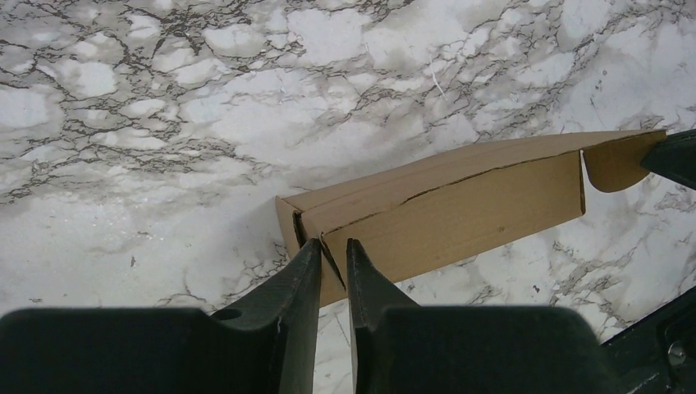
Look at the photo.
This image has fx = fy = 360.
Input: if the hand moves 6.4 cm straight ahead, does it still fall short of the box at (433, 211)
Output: no
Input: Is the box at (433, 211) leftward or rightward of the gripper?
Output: right
